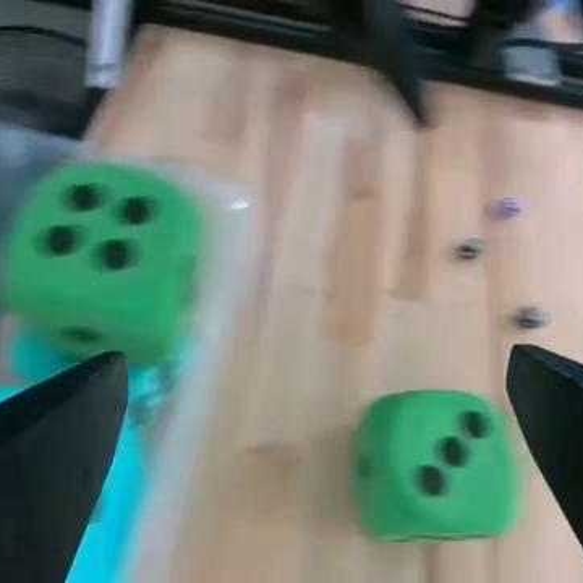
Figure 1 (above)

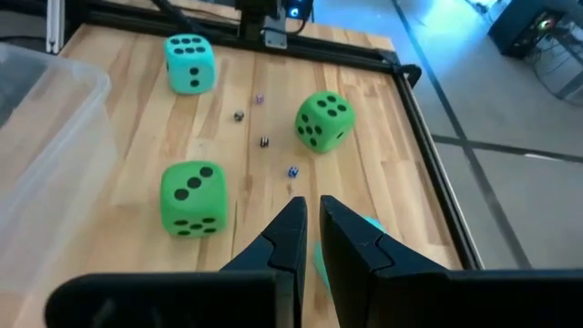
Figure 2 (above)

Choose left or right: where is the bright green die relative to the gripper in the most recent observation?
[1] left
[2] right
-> 1
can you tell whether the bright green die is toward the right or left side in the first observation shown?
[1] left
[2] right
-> 2
